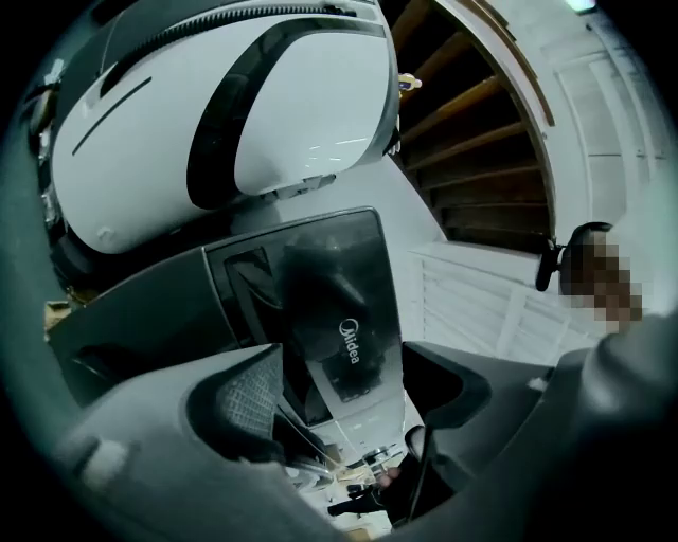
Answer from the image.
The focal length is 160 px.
Input: Which is further off, the spot at column 438, row 291 or the spot at column 417, row 281?
Output: The spot at column 417, row 281.
Input: Which is further off, the spot at column 332, row 262 or the spot at column 445, row 263?
Output: The spot at column 445, row 263.
Input: Which is further off, the spot at column 455, row 311 or the spot at column 296, row 192?
Output: The spot at column 455, row 311.
Input: what is distance of the spot at column 433, row 222 to the camera
Use feet. No need to be exact.
Output: About 6ft.
Input: What is the distance between the spot at column 332, row 262 and the spot at column 455, row 311, measured point to point, in feet? No need to be exact.
Output: About 9ft.
